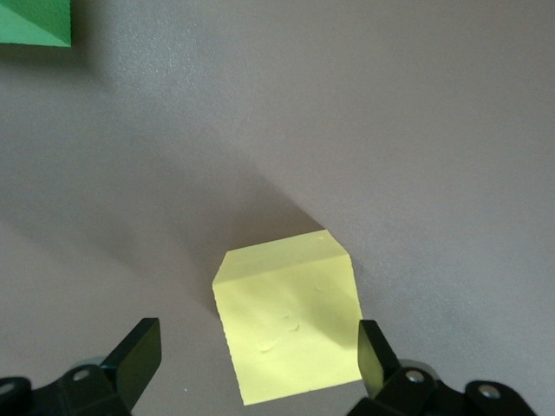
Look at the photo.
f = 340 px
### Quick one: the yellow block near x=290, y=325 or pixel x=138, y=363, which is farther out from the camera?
The yellow block near x=290, y=325

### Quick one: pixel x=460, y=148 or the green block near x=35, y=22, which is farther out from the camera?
Pixel x=460, y=148

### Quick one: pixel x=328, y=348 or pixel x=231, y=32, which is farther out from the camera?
Pixel x=231, y=32

